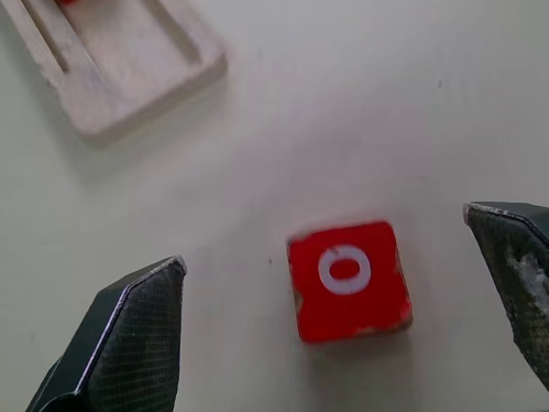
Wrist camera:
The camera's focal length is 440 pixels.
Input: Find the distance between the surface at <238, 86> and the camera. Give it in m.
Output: 0.152 m or so.
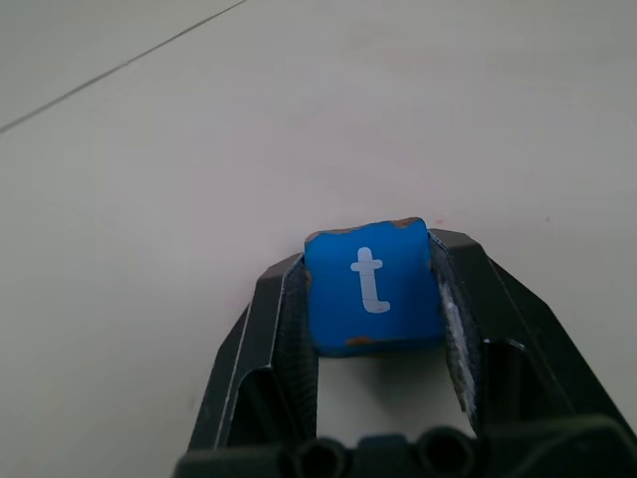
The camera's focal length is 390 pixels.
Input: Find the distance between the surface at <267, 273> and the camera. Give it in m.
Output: 0.091 m or so.
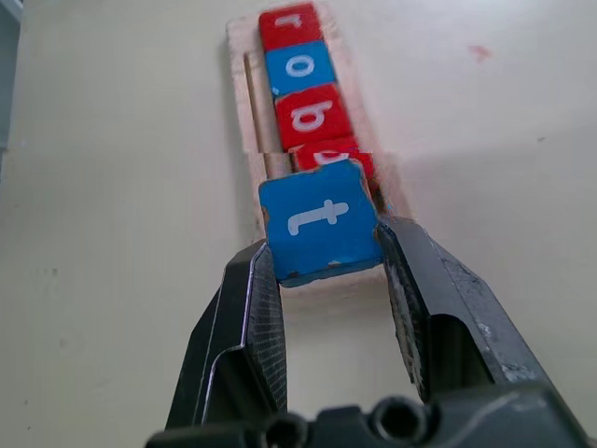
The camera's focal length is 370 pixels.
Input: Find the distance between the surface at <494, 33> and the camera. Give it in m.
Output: 0.196 m or so.
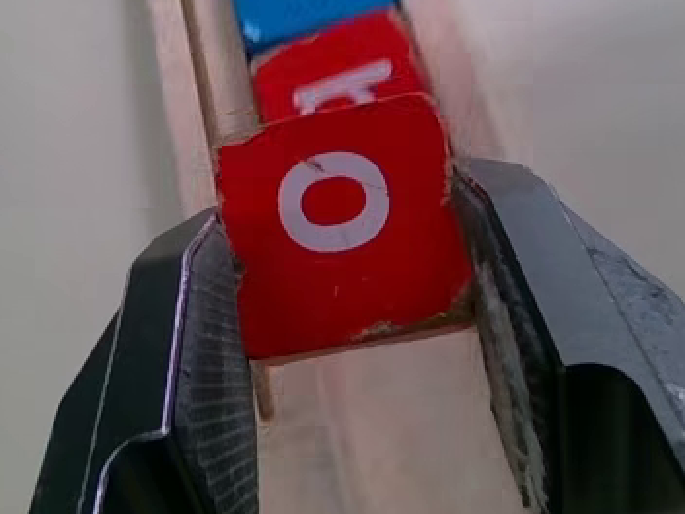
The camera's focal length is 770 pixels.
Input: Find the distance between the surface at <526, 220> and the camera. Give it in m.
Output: 0.078 m or so.
